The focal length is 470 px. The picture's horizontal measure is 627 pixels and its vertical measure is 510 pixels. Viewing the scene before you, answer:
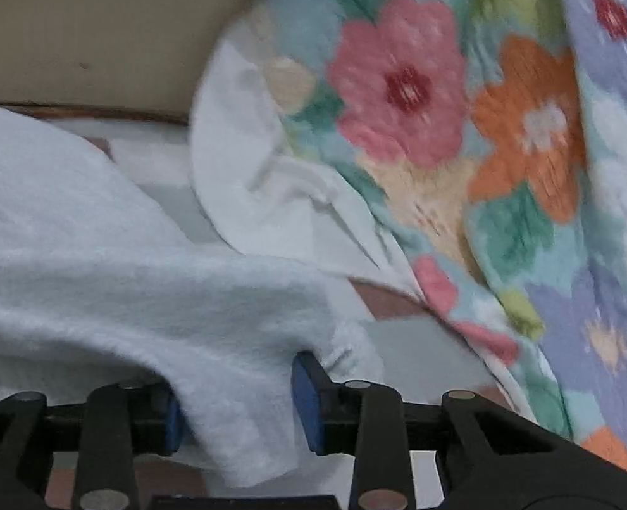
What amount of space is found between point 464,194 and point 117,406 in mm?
382

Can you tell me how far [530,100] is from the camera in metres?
0.391

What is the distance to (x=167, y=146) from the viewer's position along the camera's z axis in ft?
1.154

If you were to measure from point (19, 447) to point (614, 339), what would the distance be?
0.364m

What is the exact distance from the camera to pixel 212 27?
1.155ft

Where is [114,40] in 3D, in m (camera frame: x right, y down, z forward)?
(-0.155, -0.174, 0.328)

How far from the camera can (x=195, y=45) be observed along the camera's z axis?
0.358 m

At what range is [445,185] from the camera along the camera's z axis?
42.8cm

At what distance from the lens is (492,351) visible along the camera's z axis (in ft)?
0.947

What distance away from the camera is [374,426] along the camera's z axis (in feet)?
0.270

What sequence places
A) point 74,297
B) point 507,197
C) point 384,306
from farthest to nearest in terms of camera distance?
point 507,197, point 384,306, point 74,297

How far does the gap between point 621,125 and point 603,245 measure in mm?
96

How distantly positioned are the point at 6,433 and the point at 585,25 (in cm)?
43.2

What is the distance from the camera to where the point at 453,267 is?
13.57 inches

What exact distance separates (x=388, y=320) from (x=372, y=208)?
0.338 feet

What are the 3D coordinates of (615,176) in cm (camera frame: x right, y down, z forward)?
(23.8, -6.0, 31.1)

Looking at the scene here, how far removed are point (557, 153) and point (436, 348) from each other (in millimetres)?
196

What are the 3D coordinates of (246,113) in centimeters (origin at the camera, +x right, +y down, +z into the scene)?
(-5.0, -11.0, 35.3)

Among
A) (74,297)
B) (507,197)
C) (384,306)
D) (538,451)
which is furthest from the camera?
(507,197)

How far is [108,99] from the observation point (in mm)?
363

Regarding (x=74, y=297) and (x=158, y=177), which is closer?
(x=74, y=297)

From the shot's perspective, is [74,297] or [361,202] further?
[361,202]
